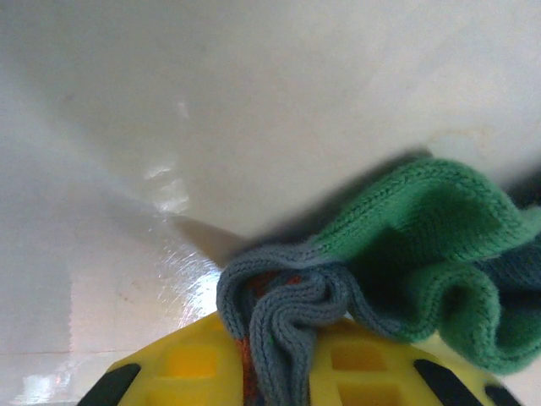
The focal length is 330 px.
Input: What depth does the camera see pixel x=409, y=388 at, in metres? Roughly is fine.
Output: Roughly 0.06 metres.
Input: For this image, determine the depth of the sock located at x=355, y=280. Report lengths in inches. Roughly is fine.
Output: Close to 3 inches.
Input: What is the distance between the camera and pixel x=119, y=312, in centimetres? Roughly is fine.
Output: That's 8 centimetres.
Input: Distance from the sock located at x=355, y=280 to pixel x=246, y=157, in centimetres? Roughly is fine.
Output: Roughly 4 centimetres.
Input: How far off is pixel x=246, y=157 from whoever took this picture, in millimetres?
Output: That's 53 millimetres.
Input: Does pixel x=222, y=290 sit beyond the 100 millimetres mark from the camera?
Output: no
